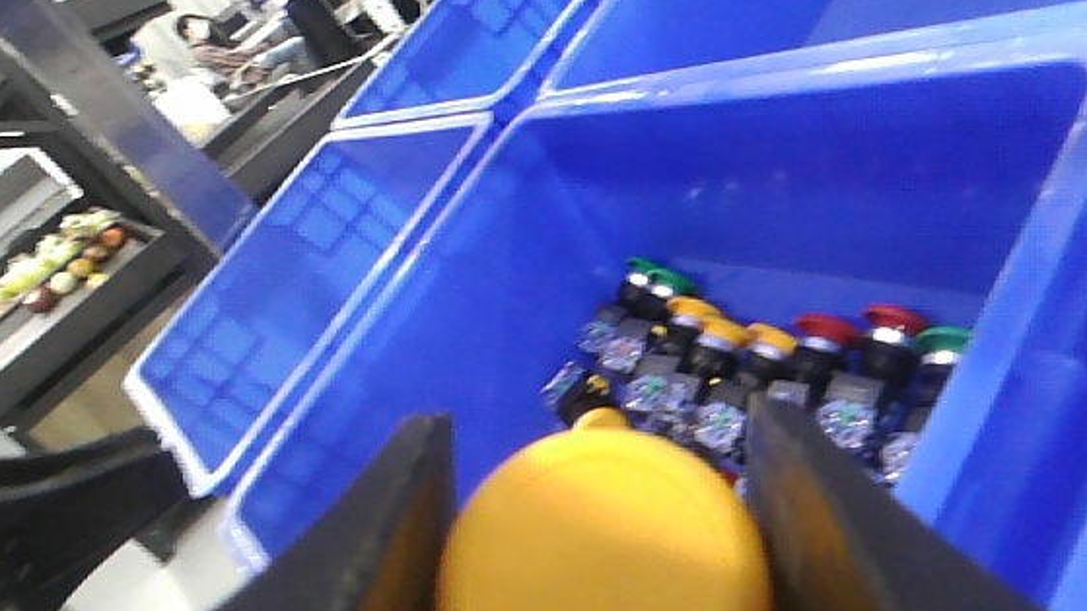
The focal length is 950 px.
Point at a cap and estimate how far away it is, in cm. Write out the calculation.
Pixel: (607, 575)
Endpoints: (444, 553), (765, 553)
Span in pixels = 765 - 444 = 321 px
Actual span ≈ 3.5 cm
Depth = focal length × actual span / span in pixels = 950 × 3.5 / 321 = 10.4 cm
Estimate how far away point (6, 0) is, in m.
0.90
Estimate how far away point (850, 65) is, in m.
0.42
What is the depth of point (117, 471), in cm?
40.3
